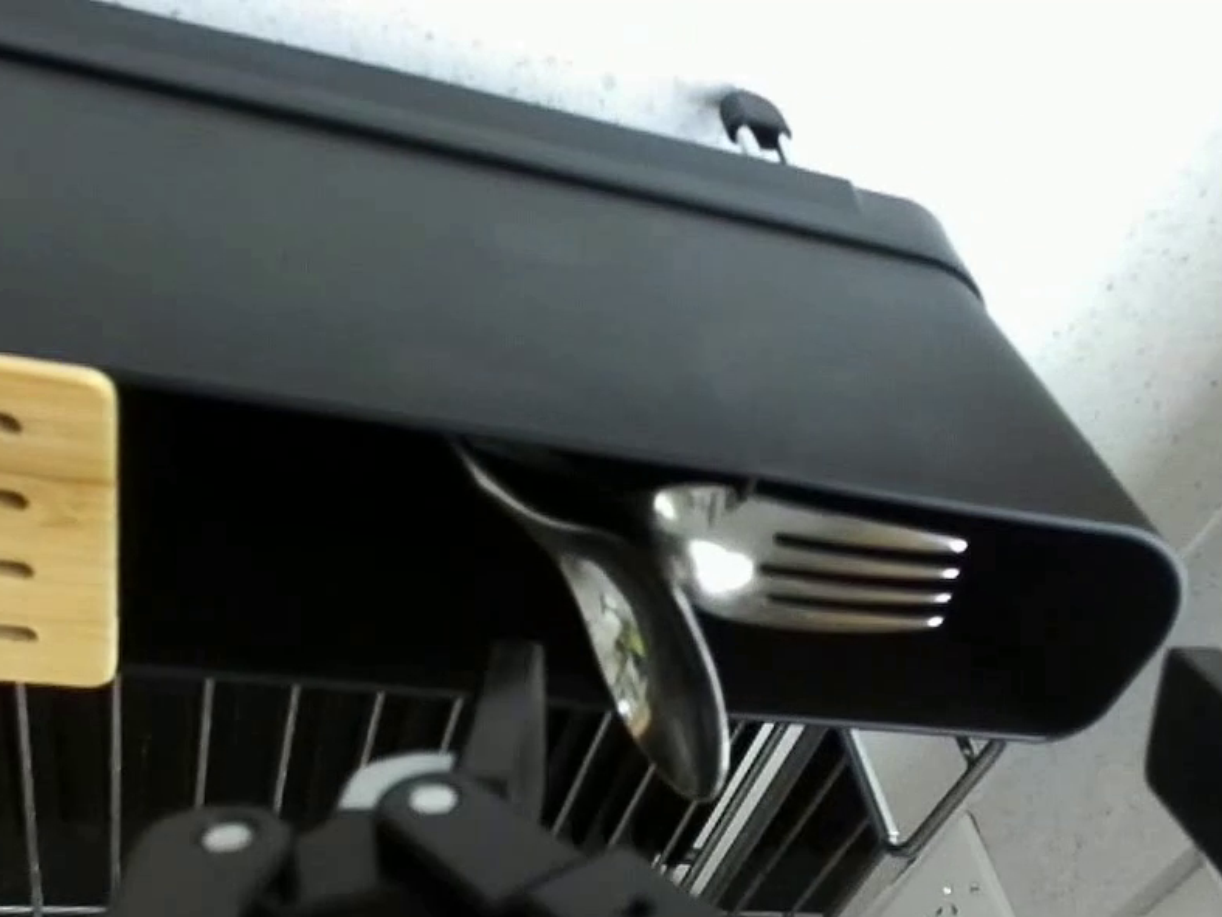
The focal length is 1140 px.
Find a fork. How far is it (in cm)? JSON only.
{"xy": [825, 565], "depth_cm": 19.6}
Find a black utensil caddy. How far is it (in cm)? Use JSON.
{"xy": [500, 295], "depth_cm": 20.4}
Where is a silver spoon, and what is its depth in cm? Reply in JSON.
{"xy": [647, 669], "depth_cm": 20.7}
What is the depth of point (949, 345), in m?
0.248
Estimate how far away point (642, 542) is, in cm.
20.3
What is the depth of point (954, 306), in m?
0.266
